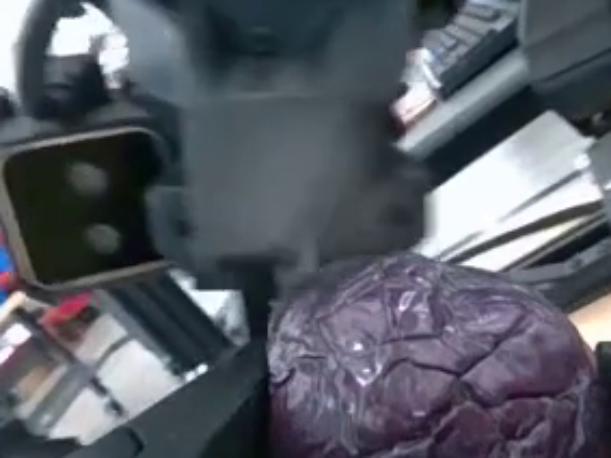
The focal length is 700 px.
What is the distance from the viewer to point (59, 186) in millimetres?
188

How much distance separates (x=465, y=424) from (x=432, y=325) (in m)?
0.01

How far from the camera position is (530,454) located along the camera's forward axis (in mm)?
76

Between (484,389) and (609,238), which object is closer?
(484,389)

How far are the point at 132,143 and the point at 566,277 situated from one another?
1.102ft

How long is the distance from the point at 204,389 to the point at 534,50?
35.3cm

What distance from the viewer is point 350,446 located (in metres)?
0.08

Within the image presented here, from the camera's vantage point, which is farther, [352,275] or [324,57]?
[324,57]

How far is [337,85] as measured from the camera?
0.14 meters

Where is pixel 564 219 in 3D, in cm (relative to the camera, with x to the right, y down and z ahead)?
(20.4, -0.8, 53.6)

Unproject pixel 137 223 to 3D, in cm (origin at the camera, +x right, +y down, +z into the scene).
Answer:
(-4.6, -0.1, 19.8)

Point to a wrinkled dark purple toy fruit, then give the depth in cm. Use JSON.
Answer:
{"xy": [432, 422], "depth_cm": 7.6}

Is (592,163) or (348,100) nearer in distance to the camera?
(348,100)

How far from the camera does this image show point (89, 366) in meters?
3.77

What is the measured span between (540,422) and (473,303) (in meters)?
0.02

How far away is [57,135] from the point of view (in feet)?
0.61

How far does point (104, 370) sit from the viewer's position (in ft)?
12.46

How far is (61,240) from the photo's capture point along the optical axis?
19.3cm
